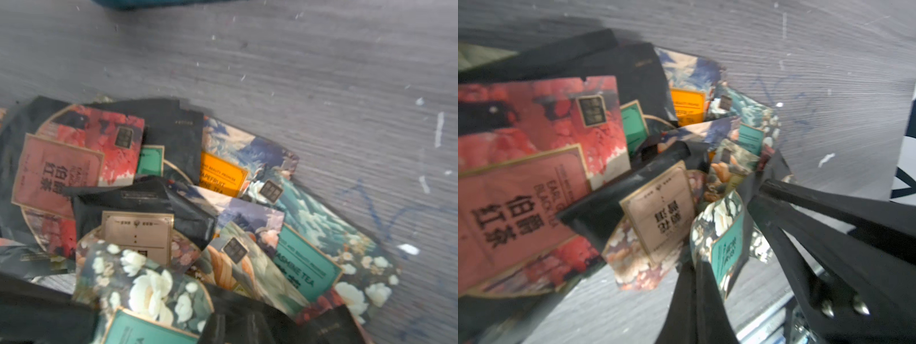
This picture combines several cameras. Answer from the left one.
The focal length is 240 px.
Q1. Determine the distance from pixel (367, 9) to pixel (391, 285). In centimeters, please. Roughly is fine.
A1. 13 centimetres.

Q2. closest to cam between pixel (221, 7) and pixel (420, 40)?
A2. Pixel (420, 40).

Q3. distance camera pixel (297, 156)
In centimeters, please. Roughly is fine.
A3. 13 centimetres.

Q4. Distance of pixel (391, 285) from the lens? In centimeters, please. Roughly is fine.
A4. 10 centimetres.

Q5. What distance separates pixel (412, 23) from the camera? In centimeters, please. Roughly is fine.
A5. 13 centimetres.

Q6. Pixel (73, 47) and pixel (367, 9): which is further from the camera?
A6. Pixel (73, 47).

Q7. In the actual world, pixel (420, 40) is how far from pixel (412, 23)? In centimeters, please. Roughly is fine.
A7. 1 centimetre.

